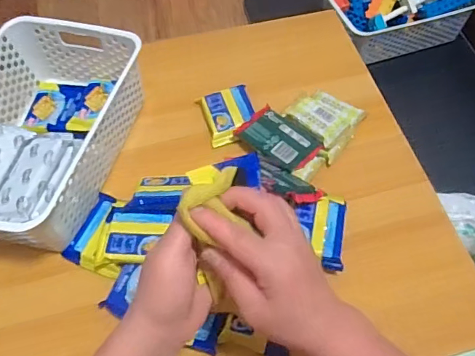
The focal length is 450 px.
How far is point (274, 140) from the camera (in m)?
0.62
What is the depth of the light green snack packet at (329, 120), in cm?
65.9
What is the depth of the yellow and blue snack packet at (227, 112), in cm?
67.2
